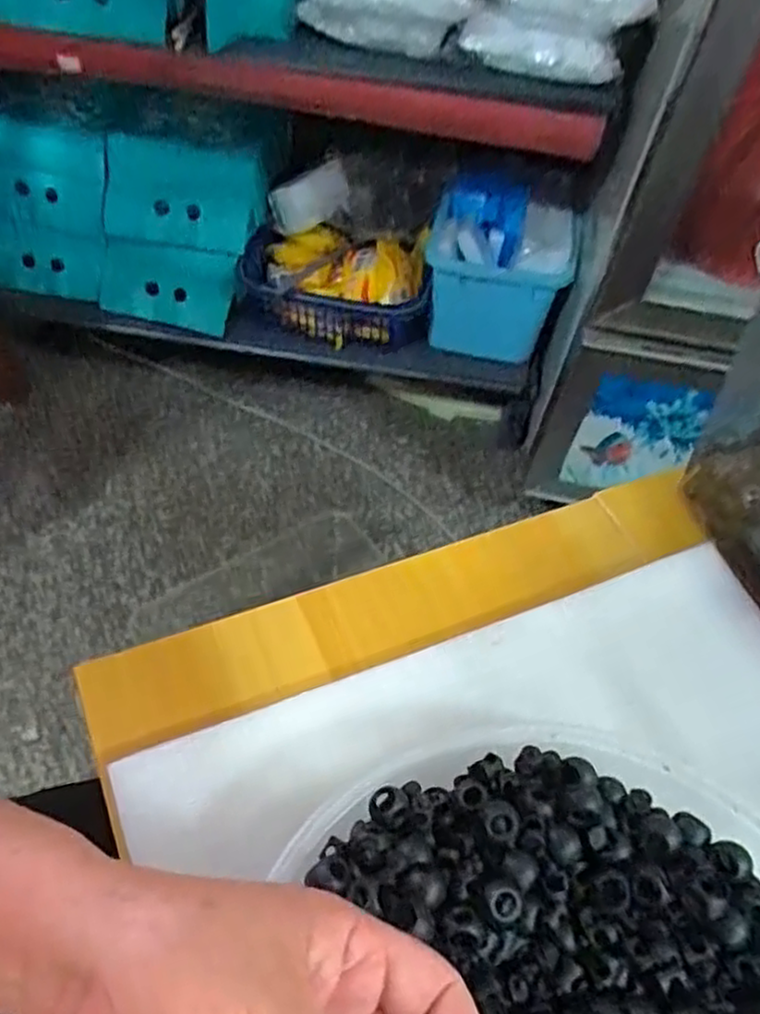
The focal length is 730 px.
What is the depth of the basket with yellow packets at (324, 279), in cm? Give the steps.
Endpoints: (244, 287), (429, 287)
Physical span ≈ 27.5 cm
Apparent span = 429 − 244 = 185 px
Distance from the camera = focal length × physical span ÷ apparent span = 730 × 27.5 ÷ 185 = 108.5 cm
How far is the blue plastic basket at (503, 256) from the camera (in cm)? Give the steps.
Endpoints: (503, 174), (503, 364)
Physical span ≈ 29.1 cm
Apparent span = 364 − 174 = 190 px
Distance from the camera = focal length × physical span ÷ apparent span = 730 × 29.1 ÷ 190 = 111.8 cm
